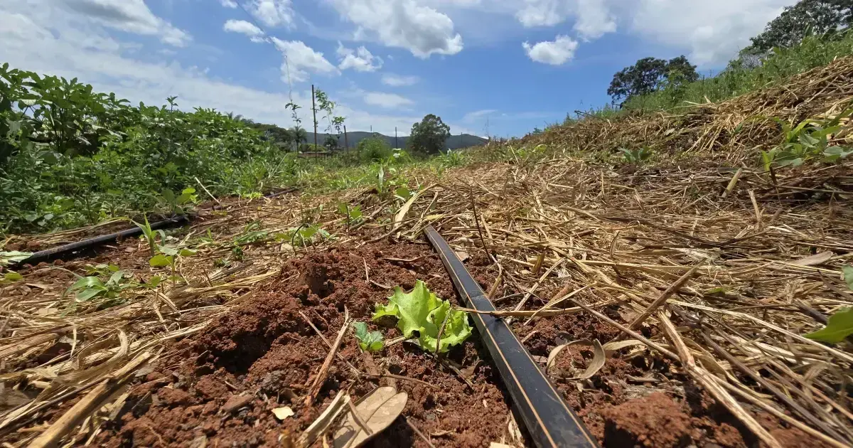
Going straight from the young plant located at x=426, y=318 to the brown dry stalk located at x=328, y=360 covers 9 centimeters.
